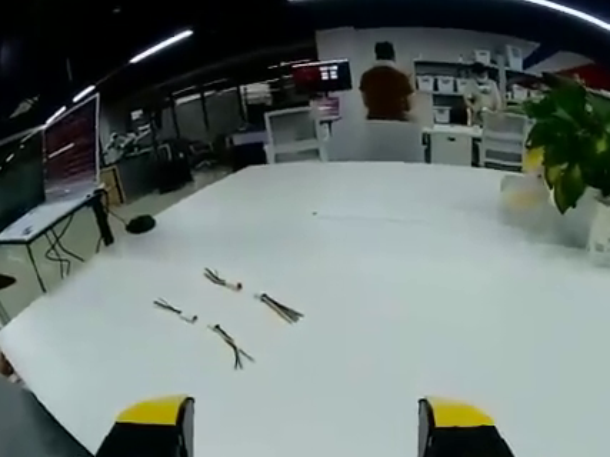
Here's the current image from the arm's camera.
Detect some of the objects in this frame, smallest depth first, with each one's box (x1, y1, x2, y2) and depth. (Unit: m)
1. large display screen: [43, 96, 99, 199]; 0.594 m
2. black computer mouse: [126, 214, 156, 234]; 0.709 m
3. gray chair: [360, 120, 426, 163]; 1.257 m
4. gray chair: [479, 111, 529, 171]; 2.167 m
5. computer monitor: [291, 60, 353, 96]; 2.893 m

